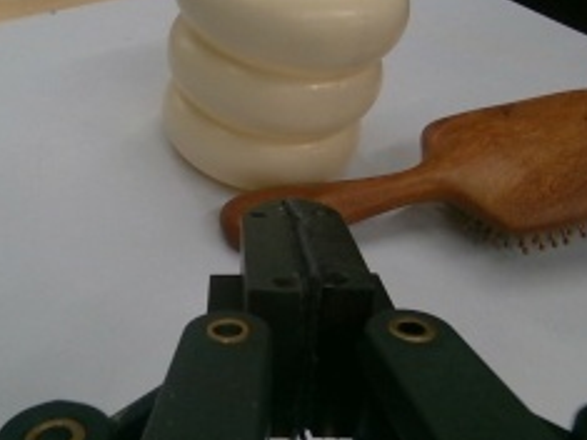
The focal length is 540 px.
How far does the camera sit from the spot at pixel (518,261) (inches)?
Estimated at 11.1 inches.

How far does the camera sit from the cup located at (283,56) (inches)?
Estimated at 8.4 inches.

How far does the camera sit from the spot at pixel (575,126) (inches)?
Estimated at 11.3 inches.

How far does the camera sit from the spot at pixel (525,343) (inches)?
Estimated at 9.6 inches.

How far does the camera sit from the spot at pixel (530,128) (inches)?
Estimated at 11.2 inches.

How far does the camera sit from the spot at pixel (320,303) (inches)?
Estimated at 3.2 inches.

